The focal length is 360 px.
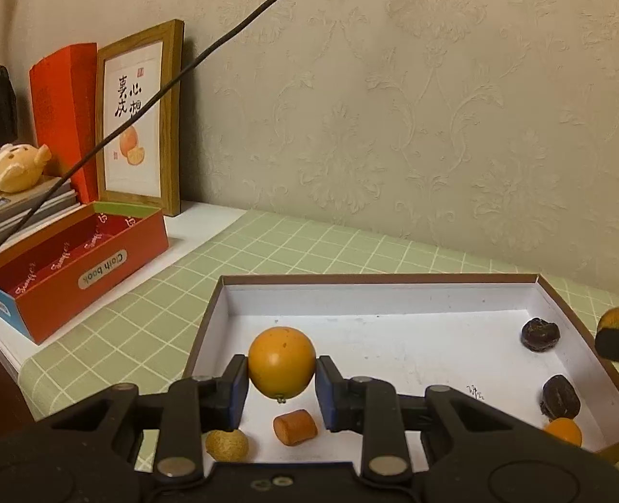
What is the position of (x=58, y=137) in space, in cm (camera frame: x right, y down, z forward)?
(-56.5, -27.7, 64.4)

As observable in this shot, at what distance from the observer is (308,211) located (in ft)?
1.877

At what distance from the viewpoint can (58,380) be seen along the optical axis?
0.809 ft

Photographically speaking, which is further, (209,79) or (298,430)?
(209,79)

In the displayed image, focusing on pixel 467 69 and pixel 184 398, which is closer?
pixel 184 398

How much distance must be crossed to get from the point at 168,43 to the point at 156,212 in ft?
0.994

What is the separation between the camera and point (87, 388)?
0.245 meters

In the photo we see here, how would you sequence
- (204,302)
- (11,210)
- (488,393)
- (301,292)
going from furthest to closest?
(11,210) → (204,302) → (301,292) → (488,393)

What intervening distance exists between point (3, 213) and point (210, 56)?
1.696 feet

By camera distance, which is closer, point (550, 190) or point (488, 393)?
point (488, 393)

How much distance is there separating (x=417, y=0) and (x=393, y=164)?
0.237 m

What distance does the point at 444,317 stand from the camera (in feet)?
1.104

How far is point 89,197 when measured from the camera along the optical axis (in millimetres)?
682

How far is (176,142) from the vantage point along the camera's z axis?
21.93 inches

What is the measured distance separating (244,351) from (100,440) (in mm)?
243

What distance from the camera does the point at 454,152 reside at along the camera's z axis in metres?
0.437

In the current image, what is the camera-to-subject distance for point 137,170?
607mm

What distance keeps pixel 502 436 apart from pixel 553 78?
0.457m

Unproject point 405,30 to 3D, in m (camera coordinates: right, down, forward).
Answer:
(0.130, -0.291, 0.394)

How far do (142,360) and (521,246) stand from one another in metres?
0.482

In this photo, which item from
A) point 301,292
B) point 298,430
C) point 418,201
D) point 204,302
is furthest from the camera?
point 418,201

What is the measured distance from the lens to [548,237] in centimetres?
41.4

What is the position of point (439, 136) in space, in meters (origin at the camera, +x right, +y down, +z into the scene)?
(0.173, -0.154, 0.437)
